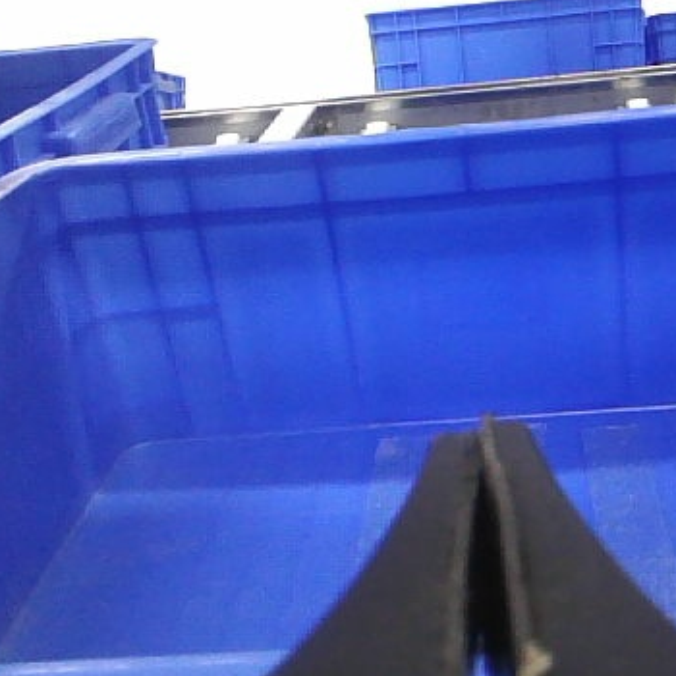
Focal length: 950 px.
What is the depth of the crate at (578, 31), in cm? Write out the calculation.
Real size ≈ 42.2 cm
Edges: (373, 53), (644, 26)
Size in pixels = √((644 - 373)² + (53 - 26)²) = 272 px
Distance = focal length × real size / size in pixels = 950 × 42.2 / 272 = 147.4 cm
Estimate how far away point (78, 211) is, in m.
0.461
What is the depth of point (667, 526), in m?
0.417
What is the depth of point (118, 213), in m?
0.461
